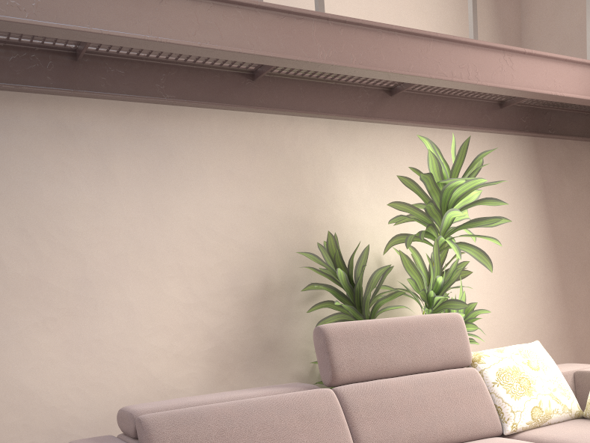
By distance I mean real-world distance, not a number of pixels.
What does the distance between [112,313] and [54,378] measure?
0.40 meters

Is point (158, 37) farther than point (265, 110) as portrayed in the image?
No

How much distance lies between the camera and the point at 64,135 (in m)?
3.31

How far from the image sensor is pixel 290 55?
310cm

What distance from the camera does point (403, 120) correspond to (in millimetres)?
4200

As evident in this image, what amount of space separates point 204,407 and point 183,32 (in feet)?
4.69

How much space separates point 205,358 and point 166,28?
1505mm

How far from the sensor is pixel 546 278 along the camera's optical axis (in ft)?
15.4

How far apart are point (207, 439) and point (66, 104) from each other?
177 centimetres

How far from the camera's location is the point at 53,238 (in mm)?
3206

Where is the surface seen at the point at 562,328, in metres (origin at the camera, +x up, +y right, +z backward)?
(-0.73, 1.91, -4.74)

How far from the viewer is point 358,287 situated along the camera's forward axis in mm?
3466

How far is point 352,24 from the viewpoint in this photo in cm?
326

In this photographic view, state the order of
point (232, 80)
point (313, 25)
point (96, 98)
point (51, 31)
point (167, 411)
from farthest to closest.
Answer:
point (232, 80)
point (96, 98)
point (313, 25)
point (51, 31)
point (167, 411)

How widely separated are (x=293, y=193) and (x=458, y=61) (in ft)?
3.40

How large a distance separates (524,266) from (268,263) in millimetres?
1928

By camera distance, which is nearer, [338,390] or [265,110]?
[338,390]

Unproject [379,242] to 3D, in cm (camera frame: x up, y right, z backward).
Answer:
(-12, 49, -407)

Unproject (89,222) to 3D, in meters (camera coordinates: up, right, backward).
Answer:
(-0.01, -0.95, -3.29)

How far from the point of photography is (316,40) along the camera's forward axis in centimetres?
317

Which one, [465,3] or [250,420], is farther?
[465,3]

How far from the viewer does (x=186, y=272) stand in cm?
348

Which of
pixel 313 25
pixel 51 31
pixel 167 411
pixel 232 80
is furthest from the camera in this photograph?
pixel 232 80
